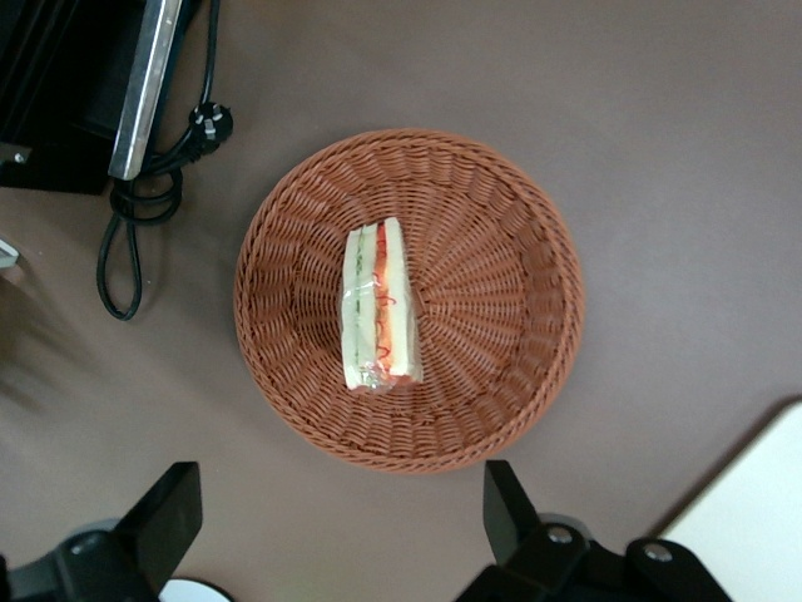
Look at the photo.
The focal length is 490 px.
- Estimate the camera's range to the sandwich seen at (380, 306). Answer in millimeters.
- The camera is 371 millimeters from the sandwich seen at (380, 306).
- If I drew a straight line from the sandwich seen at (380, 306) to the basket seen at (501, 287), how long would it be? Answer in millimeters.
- 125 millimeters
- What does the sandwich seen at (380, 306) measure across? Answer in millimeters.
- About 57 millimeters across.
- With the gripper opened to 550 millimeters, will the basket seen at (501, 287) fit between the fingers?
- yep
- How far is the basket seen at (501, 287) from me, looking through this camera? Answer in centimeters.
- It's 43.6 centimeters away.
